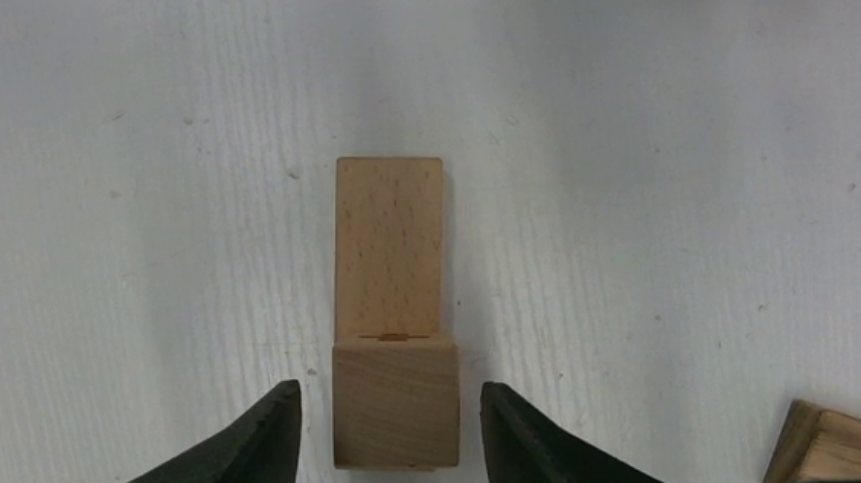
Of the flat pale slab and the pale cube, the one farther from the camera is the flat pale slab.
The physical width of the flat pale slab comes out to thirty millimetres.
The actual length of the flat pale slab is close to eighty-four millimetres.
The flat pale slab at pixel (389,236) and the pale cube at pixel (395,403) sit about fifty millimetres from each other.
